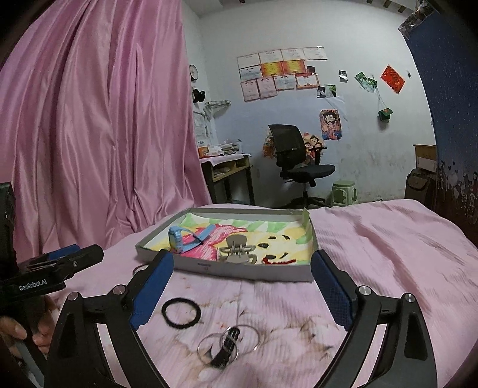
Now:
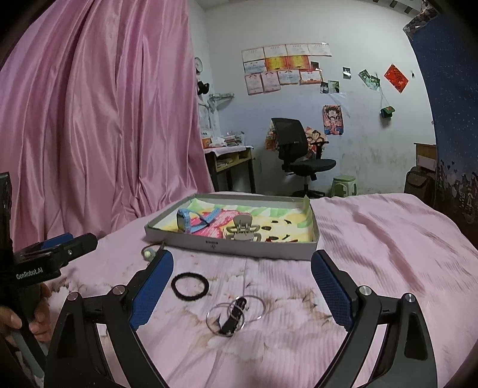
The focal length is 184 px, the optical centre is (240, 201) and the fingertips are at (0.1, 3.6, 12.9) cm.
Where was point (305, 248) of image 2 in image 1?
[304, 270]
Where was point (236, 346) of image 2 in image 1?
[227, 382]
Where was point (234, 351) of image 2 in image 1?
[226, 387]
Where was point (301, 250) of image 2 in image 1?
[299, 272]
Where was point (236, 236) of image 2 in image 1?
[229, 258]
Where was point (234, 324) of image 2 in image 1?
[226, 356]
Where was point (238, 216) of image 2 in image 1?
[232, 235]
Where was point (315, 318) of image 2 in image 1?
[314, 349]
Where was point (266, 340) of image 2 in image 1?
[260, 376]
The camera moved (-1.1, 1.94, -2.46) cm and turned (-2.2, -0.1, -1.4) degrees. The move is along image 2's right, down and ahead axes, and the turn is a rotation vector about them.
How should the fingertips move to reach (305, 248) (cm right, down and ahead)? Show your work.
Match in image 1: (304, 270)
Lens distortion: too large to triangulate
Estimated depth ≈ 27.6 cm
Right of the camera ≈ 10.4 cm
Down from the camera ≈ 7.6 cm
From the fingertips = (right, down, depth) − fingertips = (10.4, 7.6, 27.6) − (0.1, 3.6, 12.9) = (10.3, 4.0, 14.7) cm
Would closing now pinch that exact spot? no
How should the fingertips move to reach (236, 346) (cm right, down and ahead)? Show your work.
Match in image 1: (227, 382)
Lens distortion: too large to triangulate
Estimated depth ≈ 13.1 cm
Right of the camera ≈ -0.4 cm
Down from the camera ≈ 13.4 cm
From the fingertips = (right, down, depth) − fingertips = (-0.4, 13.4, 13.1) − (0.1, 3.6, 12.9) = (-0.5, 9.8, 0.2) cm
Would closing now pinch that exact spot? no
